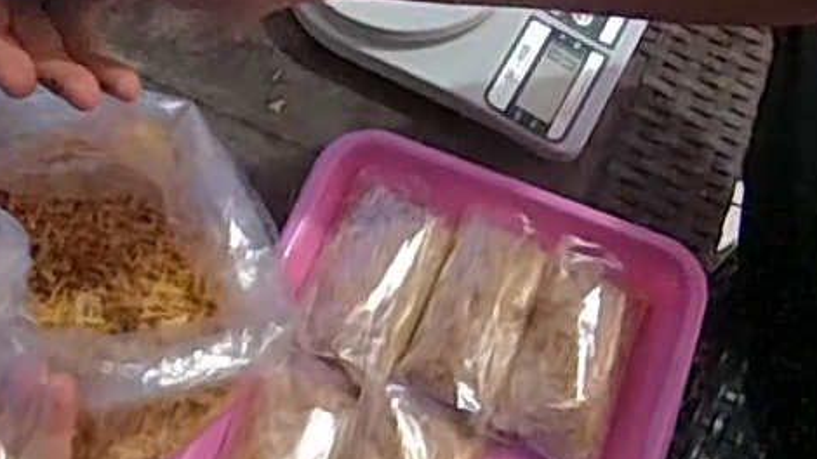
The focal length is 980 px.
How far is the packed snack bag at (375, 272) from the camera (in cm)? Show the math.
Opposite edges: (410, 196), (328, 361)
True size ~ 8.2 cm
Size in the image = sqrt((410 - 328)**2 + (361 - 196)**2) = 184 px
Depth = focal length * true size / size in the image = 980 * 8.2 / 184 = 43.7 cm
